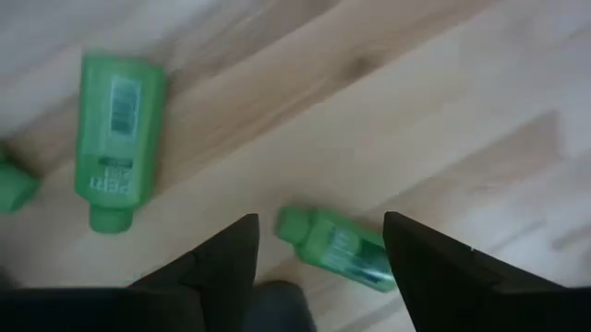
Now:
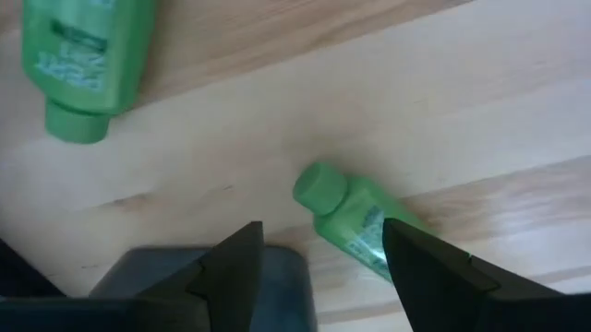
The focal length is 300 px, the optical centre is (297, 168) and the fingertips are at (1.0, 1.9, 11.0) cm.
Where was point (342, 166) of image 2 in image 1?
[305, 206]
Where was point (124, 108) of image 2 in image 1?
[143, 200]
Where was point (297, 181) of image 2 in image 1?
[274, 222]
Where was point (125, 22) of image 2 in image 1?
[141, 145]
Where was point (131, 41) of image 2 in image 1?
[147, 156]
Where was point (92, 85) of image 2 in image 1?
[124, 189]
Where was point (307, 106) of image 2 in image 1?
[268, 171]
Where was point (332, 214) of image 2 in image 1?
[306, 241]
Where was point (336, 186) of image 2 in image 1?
[302, 219]
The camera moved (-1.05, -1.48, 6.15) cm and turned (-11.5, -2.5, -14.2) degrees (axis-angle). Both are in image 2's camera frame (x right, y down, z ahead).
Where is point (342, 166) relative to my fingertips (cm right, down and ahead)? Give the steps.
Match in image 1: (305, 206)
Lens distortion: small
With the camera's turn undone = (305, 206) rotated by (11.5, 2.5, 14.2) degrees = (316, 149)
Disparity in x = 316 - 342 = -26 px
Pixels from centre = 316 - 297 = 19 px
Depth = (focal length * move right - pixels from centre * move ahead) / disparity = (300 * (-1.05) - 19 * 6.15) / (-26) = (-315 - 116.85) / (-26) = -431.85 / (-26) = 16.6 cm
Right of the camera = (x - centre x) * depth / focal length = (342 - 297) * 16.6 / 300 = 2.5 cm
Down from the camera = (y - centre y) * depth / focal length = (166 - 168) * 16.6 / 300 = -0.1 cm
From the fingertips = (right, down, depth) - fingertips = (2.5, -0.1, 16.6) - (1.0, 1.9, 11.0) = (1.5, -2.0, 5.6) cm
Between the fingers? no
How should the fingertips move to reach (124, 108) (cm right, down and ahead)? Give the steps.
Match in image 1: (143, 200)
Lens distortion: small
With the camera's turn undone = (143, 200) rotated by (11.5, 2.5, 14.2) degrees = (162, 103)
Disparity in x = 162 - 124 = 38 px
Pixels from centre = 162 - 297 = -135 px
Depth = (focal length * move right - pixels from centre * move ahead) / disparity = (300 * (-1.05) - (-135) * 6.15) / 38 = (-315 - (-830.25)) / 38 = 515.25 / 38 = 13.6 cm
Right of the camera = (x - centre x) * depth / focal length = (124 - 297) * 13.6 / 300 = -7.8 cm
Down from the camera = (y - centre y) * depth / focal length = (108 - 168) * 13.6 / 300 = -2.7 cm
From the fingertips = (right, down, depth) - fingertips = (-7.8, -2.7, 13.6) - (1.0, 1.9, 11.0) = (-8.8, -4.6, 2.6) cm
Between the fingers? no
